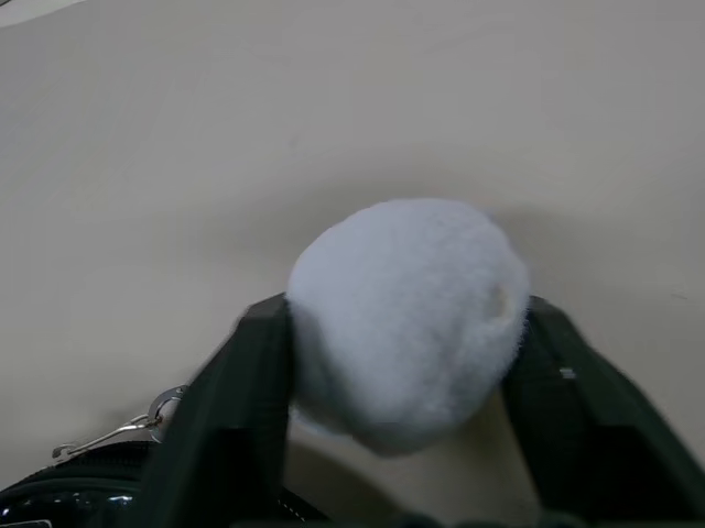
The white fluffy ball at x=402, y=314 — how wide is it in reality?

4.2 centimetres

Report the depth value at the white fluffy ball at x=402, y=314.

7.2 centimetres

